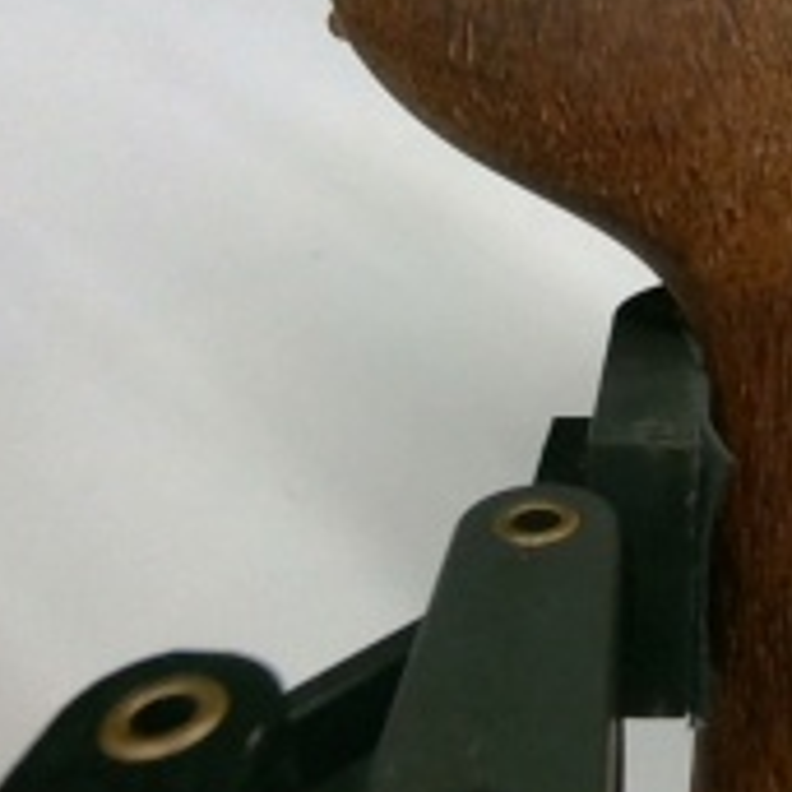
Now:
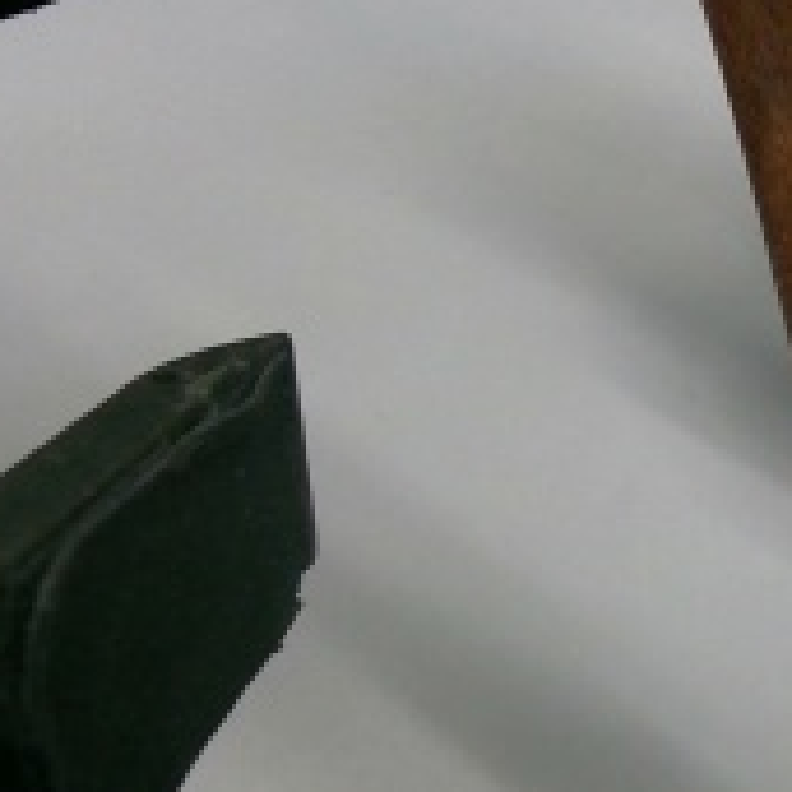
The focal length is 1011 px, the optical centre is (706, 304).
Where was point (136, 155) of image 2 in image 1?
[27, 157]
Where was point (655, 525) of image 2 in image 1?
hidden
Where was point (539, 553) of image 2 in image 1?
hidden
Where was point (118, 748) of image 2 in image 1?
on the gripper
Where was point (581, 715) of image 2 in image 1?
out of view
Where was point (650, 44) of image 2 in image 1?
hidden
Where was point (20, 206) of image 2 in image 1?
out of view
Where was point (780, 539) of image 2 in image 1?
hidden
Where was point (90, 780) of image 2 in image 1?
on the gripper
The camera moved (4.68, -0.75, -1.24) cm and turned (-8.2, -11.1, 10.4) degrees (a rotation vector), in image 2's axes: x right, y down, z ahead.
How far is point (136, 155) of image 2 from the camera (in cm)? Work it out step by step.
Match in image 1: (27, 157)
Lens distortion: small
With the camera's turn undone = (27, 157) rotated by (8.2, 11.1, -10.4) degrees = (244, 129)
Disparity in x = 244 − 136 = 108 px
Pixels from centre = 244 − 706 = -462 px
Depth = (focal length × move right − pixels from centre × move ahead) ÷ disparity = (1011 × 4.68 − (-462) × (-1.24)) ÷ 108 = (4731.48 − 572.88) ÷ 108 = 4158.6 ÷ 108 = 38.5 cm
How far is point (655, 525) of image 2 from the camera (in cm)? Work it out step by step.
Match in image 1: hidden, so can't triangulate
Estimated depth ≈ 26.3 cm
